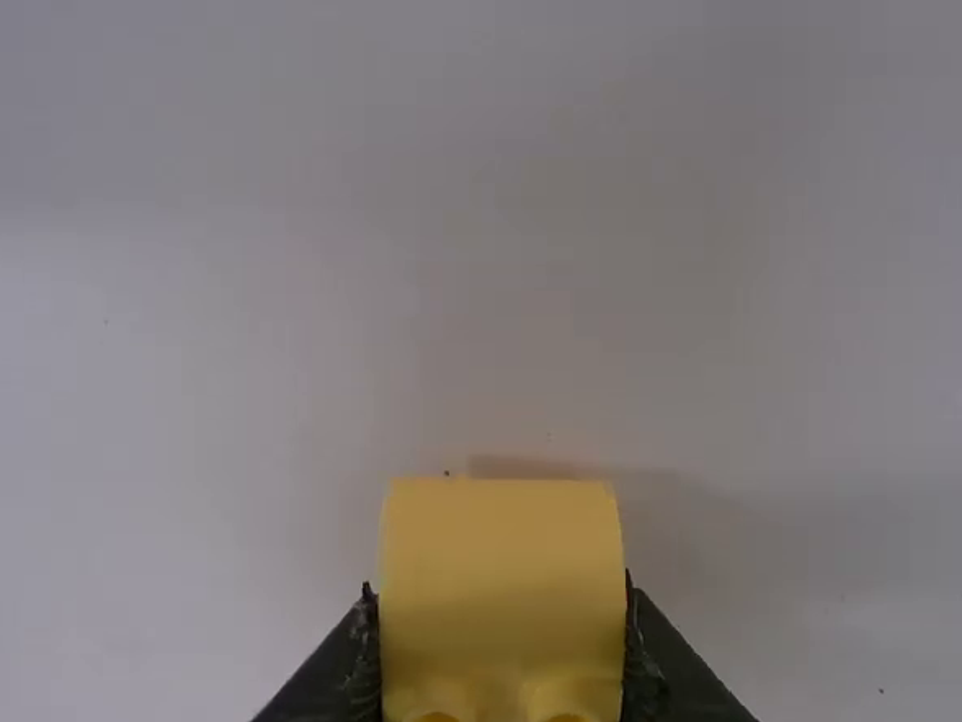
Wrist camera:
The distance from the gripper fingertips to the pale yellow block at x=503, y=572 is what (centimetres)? 1.8 cm
